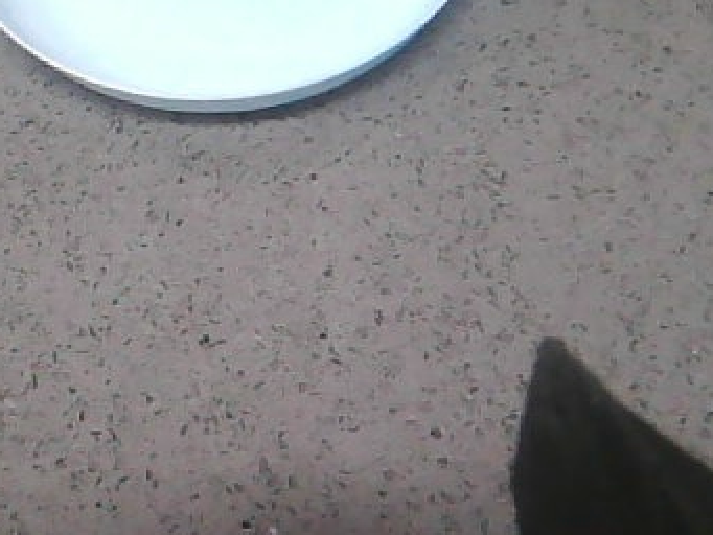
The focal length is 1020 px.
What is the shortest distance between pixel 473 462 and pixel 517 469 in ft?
0.531

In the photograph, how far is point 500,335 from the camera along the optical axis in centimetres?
29.3

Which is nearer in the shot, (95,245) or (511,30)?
(95,245)

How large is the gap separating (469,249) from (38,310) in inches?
5.00

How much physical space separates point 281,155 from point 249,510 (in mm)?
110

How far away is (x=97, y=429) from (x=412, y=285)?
0.098 m

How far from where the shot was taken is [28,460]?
274 millimetres

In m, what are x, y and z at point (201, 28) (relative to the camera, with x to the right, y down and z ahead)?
(-0.052, -0.081, 0.340)

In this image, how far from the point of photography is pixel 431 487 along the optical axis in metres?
0.274

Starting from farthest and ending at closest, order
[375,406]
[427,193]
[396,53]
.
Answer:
[396,53], [427,193], [375,406]

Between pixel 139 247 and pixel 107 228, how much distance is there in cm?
1.2

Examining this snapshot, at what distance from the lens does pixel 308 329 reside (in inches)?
11.52

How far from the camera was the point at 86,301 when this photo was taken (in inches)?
11.60

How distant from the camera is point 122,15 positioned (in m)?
0.342

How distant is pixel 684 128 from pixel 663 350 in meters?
0.074

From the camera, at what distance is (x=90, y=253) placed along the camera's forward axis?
0.302 metres

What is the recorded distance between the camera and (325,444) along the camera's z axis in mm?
278

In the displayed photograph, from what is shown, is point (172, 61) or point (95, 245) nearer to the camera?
point (95, 245)

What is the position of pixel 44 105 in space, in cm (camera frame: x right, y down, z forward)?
(-10.2, -5.3, 32.6)

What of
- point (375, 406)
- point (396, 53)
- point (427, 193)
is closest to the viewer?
point (375, 406)

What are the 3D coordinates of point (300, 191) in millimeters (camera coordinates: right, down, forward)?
(-17, -23, 313)

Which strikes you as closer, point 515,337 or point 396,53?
point 515,337

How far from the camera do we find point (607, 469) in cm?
9.9
